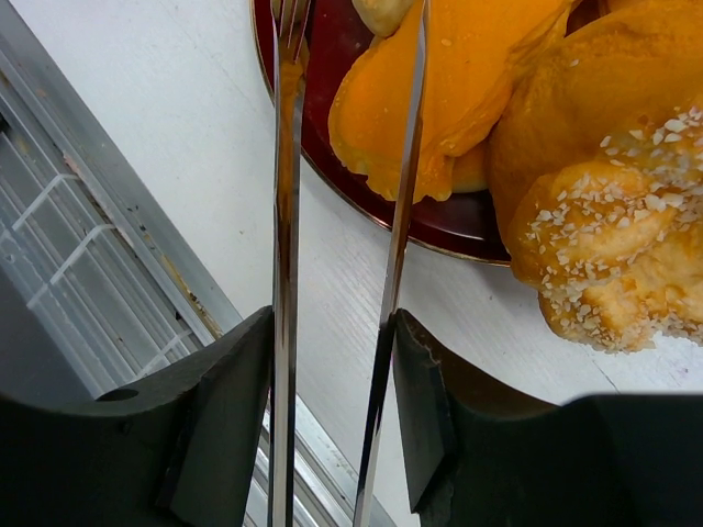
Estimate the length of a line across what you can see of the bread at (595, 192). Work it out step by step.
Actual size ≈ 11.6 cm
Edges: (595, 21), (595, 346)
Size in pixels = 346 - 21 = 325 px
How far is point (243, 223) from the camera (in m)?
0.280
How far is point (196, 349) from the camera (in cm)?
30.7
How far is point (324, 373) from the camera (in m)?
0.274
